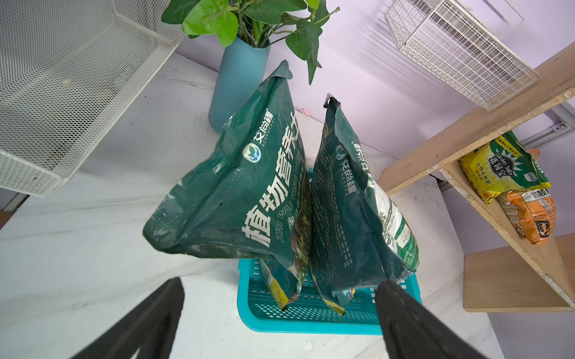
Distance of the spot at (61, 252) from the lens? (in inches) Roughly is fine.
11
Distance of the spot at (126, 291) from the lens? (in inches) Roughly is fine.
11
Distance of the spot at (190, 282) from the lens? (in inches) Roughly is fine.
13
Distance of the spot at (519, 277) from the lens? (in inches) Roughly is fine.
20
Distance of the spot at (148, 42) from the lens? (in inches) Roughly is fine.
14
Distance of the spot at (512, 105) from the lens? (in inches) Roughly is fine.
15
